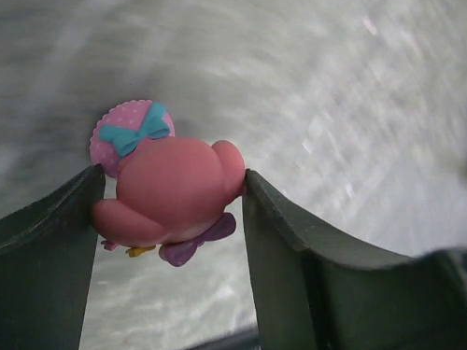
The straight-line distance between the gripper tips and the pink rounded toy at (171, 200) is 3.1 centimeters.
